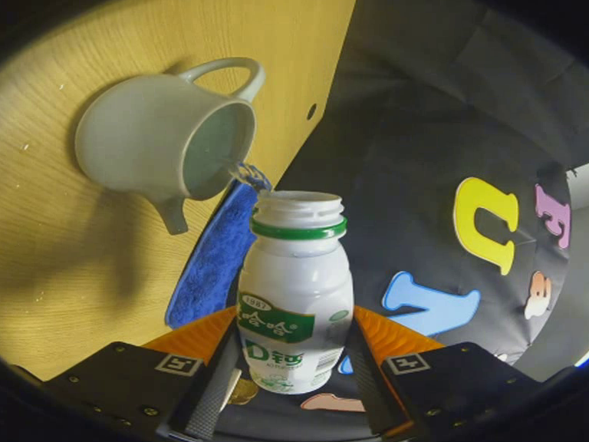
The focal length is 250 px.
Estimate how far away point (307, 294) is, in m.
0.099
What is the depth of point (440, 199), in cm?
54.3
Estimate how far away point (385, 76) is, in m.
0.690
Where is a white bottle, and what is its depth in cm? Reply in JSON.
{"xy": [295, 276], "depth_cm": 9.9}
